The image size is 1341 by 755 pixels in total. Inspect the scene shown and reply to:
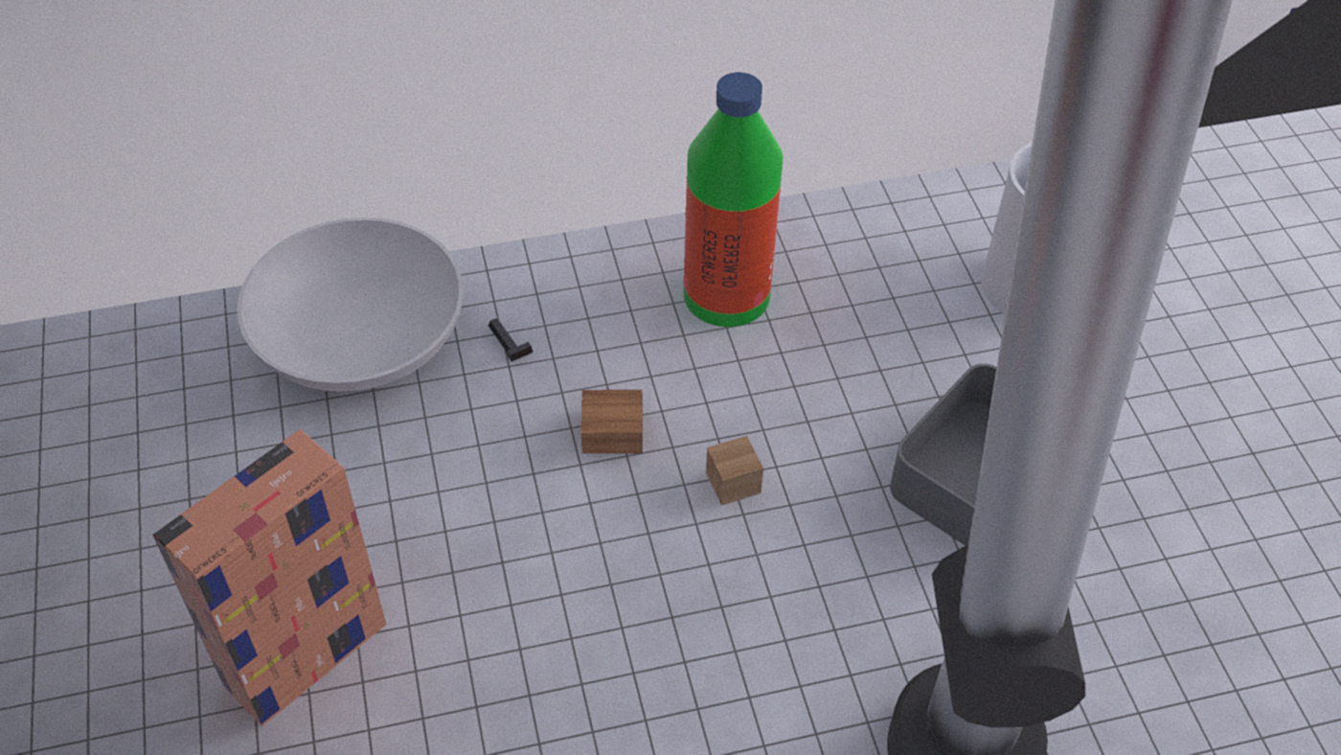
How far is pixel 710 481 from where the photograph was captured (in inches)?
39.38

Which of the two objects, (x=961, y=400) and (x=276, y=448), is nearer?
(x=276, y=448)

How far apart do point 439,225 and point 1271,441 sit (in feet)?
5.360

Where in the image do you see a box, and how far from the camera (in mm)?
(276, 575), 806 mm

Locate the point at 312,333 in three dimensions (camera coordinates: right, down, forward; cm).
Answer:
(-26.1, -3.2, 107.5)

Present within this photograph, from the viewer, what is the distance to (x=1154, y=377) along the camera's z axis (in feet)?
3.493

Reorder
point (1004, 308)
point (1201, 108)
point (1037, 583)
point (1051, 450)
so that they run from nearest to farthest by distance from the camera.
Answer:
1. point (1201, 108)
2. point (1051, 450)
3. point (1037, 583)
4. point (1004, 308)

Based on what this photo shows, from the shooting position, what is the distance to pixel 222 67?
267.2cm

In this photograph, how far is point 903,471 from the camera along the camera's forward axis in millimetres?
967

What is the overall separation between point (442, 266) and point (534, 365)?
0.104 metres

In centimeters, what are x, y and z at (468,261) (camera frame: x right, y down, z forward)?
(-15.4, -8.9, 112.9)

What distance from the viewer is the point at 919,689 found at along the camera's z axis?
866mm

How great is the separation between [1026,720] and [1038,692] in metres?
0.032

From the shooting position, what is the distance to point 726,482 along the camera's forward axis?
970mm

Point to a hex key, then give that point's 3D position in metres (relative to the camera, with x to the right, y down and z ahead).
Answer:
(509, 342), at (-0.117, -0.025, 1.067)

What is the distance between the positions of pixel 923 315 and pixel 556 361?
27.5cm

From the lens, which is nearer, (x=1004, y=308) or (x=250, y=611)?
(x=250, y=611)

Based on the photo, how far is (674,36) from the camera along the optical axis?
2744mm

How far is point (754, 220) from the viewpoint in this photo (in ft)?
3.310
